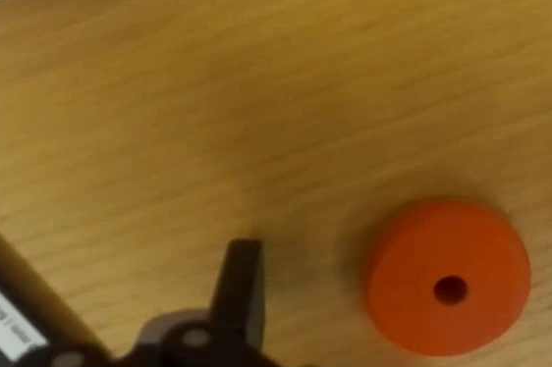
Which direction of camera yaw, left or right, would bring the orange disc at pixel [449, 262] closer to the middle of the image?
Right.
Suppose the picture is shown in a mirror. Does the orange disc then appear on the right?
No.
